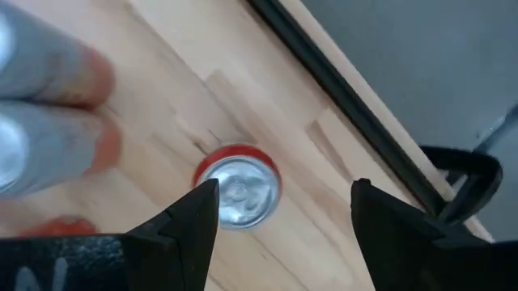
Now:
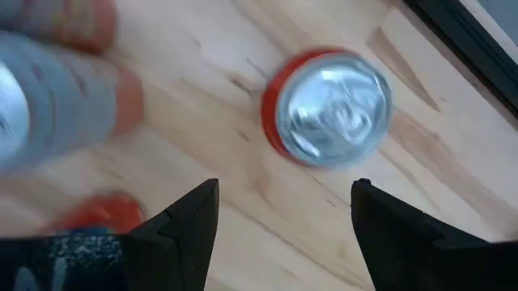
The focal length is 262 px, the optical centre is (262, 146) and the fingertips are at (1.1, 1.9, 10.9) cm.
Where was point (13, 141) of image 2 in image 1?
[1, 177]
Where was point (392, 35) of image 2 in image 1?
[325, 127]
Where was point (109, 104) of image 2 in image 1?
[91, 152]
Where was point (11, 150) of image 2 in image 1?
[1, 183]
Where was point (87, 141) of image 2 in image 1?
[65, 179]
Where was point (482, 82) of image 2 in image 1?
[395, 173]
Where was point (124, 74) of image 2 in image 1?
[107, 127]
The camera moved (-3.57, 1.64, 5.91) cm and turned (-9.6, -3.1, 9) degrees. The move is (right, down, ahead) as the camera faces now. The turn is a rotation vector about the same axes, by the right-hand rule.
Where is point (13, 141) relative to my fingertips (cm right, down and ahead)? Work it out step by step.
In image 1: (1, 177)
Lens distortion: small
Corrected for the turn = (1, 177) rotated by (9.6, 3.1, -9) degrees = (36, 169)
Parallax in y = 169 − 141 = 28 px
Pixels from centre = 169 − 146 = 23 px
Depth = (focal length × move down − pixels from centre × move ahead) ÷ parallax = (262 × 1.64 − 23 × 5.91) ÷ 28 = (429.68 − 135.93) ÷ 28 = 293.75 ÷ 28 = 10.5 cm
Right of the camera = (x − centre x) × depth ÷ focal length = (13 − 262) × 10.5 ÷ 262 = -10.0 cm
Down from the camera = (y − centre y) × depth ÷ focal length = (141 − 146) × 10.5 ÷ 262 = -0.2 cm
Offset = (right, down, depth) − fingertips = (-10.0, -0.2, 10.5) − (1.1, 1.9, 10.9) = (-11.1, -2.1, -0.4) cm
Between the fingers? no
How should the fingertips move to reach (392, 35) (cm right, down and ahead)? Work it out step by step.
In image 1: (325, 127)
Lens distortion: small
Corrected for the turn = (325, 127) rotated by (9.6, 3.1, -9) degrees = (335, 70)
Parallax in x = 335 − 392 = -57 px
Pixels from centre = 335 − 262 = 73 px
Depth = (focal length × move right − pixels from centre × move ahead) ÷ parallax = (262 × (-3.57) − 73 × 5.91) ÷ (-57) = (-935.34 − 431.43) ÷ (-57) = -1366.77 ÷ (-57) = 24.0 cm
Right of the camera ≈ 12.1 cm
Down from the camera ≈ -10.3 cm
Offset = (right, down, depth) − fingertips = (12.1, -10.3, 24.0) − (1.1, 1.9, 10.9) = (11.0, -12.2, 13.1) cm
Between the fingers? no
